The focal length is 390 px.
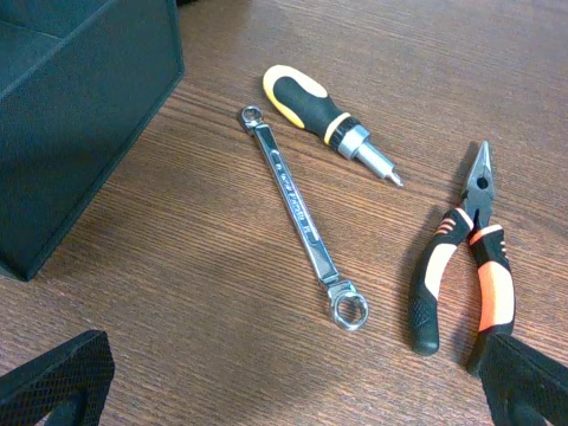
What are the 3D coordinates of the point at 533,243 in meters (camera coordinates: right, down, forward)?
(0.158, 0.019, 0.237)

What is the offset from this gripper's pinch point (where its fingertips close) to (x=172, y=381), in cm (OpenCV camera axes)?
(-5.4, 4.3, 8.3)

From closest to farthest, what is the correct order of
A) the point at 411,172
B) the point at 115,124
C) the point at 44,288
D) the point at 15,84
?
the point at 15,84, the point at 44,288, the point at 115,124, the point at 411,172

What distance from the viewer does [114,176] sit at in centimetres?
23.6

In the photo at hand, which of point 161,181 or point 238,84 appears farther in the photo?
point 238,84

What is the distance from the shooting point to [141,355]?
7.18 inches

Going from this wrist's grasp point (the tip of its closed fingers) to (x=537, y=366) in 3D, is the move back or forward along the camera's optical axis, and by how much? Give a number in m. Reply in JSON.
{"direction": "back", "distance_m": 0.022}

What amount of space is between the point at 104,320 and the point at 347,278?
0.414ft

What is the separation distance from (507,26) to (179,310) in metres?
0.415

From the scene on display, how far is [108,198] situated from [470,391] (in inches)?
8.72

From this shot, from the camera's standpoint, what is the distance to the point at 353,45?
0.336 meters

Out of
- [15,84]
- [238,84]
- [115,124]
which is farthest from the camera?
[238,84]

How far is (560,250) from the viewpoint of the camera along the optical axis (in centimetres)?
23.6

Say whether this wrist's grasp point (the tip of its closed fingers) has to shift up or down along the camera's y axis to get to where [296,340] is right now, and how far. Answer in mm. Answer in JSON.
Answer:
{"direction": "down", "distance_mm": 29}

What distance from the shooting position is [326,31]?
34.4 cm

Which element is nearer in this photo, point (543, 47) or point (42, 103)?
point (42, 103)

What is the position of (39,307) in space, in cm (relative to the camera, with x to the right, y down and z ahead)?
(-11.9, 4.6, 19.1)

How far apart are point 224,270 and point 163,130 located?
0.112 meters

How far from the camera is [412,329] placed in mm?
191

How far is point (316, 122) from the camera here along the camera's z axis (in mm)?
252

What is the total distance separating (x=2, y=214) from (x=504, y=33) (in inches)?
17.21

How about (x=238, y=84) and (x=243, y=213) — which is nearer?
(x=243, y=213)

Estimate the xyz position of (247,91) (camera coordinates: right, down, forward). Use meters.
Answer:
(-0.027, -0.091, 0.290)

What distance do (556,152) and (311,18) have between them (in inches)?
9.34

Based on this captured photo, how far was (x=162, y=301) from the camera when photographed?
197 mm

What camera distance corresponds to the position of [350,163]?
0.259 m

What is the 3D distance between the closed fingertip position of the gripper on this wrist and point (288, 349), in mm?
100
